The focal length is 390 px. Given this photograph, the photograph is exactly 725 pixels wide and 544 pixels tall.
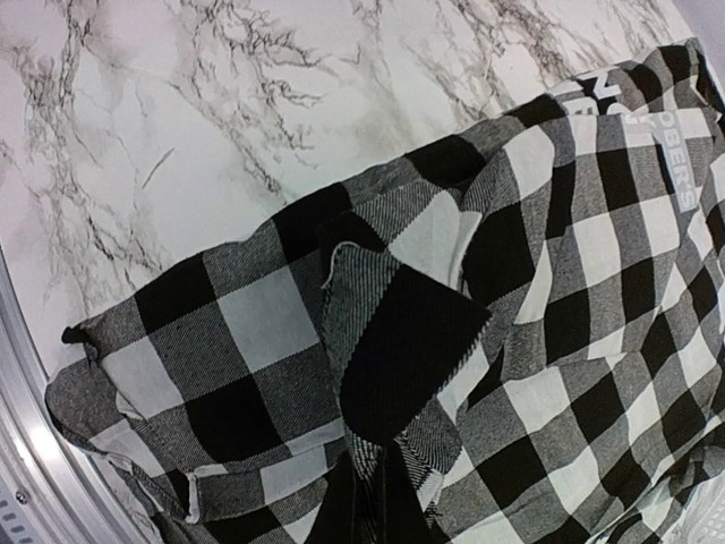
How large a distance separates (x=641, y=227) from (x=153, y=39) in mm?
342

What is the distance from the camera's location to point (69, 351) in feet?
0.564

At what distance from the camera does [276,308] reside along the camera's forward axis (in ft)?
0.593

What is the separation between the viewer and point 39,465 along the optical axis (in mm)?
173

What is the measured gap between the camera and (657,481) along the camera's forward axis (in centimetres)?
21.6

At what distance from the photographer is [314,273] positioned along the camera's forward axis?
0.184 meters

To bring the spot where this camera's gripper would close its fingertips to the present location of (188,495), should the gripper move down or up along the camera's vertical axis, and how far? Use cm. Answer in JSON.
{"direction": "down", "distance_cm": 7.1}

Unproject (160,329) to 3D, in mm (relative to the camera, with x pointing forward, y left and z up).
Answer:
(171, 93, -29)

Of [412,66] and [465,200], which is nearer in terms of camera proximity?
[465,200]

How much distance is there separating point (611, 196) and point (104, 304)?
30.9cm

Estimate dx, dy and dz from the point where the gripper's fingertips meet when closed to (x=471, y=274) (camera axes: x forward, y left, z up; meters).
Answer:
(0.080, -0.053, 0.049)

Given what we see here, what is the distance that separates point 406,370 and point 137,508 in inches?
8.42

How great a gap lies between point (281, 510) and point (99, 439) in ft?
0.346

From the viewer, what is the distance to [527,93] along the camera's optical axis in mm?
234

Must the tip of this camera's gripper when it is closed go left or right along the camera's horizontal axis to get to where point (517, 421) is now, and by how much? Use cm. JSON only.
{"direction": "right", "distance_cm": 9.9}

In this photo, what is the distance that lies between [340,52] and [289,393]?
0.197 m

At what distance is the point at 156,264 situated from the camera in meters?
0.193

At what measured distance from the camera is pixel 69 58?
0.618 ft

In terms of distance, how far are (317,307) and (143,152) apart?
0.134m

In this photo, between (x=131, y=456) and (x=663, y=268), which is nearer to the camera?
(x=131, y=456)

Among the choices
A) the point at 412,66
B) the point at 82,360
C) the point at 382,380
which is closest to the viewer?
the point at 382,380

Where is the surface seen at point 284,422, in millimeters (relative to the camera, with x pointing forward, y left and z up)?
(180, 33, -75)

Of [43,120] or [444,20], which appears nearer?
[43,120]

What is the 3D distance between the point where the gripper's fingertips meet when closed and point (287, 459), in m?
0.106

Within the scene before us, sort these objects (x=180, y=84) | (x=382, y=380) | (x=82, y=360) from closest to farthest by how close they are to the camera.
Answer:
(x=382, y=380), (x=82, y=360), (x=180, y=84)

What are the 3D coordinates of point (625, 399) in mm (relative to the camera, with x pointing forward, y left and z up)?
(224, -198, -94)

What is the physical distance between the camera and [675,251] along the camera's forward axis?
0.215 metres
